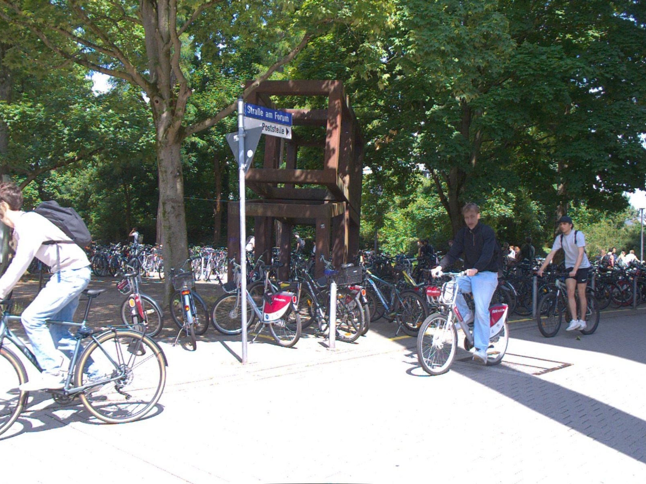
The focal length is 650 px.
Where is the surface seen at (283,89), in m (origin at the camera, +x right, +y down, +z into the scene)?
(-0.89, -3.24, 14.51)

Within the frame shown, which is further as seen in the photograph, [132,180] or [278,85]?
[132,180]

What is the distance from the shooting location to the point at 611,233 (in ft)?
154

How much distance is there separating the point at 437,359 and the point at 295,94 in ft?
28.9

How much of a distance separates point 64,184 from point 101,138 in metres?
32.7

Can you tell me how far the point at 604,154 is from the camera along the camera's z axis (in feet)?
45.0

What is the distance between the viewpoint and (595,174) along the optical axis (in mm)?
16664

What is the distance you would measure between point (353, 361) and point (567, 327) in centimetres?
564

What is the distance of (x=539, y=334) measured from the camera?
35.3 feet

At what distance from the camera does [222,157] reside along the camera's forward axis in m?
41.9

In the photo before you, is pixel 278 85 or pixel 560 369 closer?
pixel 560 369

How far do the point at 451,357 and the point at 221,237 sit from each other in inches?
1441

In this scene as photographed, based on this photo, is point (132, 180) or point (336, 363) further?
point (132, 180)

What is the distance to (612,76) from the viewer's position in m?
13.1

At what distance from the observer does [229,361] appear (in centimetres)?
740

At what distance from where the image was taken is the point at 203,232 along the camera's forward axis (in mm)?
44461

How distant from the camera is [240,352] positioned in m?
7.97

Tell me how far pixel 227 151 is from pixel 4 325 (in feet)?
103

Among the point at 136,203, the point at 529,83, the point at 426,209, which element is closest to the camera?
the point at 529,83

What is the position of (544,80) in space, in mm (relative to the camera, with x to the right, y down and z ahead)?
(4380, -3050, 12899)

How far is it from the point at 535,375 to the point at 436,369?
44.0 inches

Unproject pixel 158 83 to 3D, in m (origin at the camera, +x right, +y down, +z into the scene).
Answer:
(-2.68, -2.46, 10.56)

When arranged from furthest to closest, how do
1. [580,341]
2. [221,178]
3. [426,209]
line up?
[221,178] > [426,209] > [580,341]
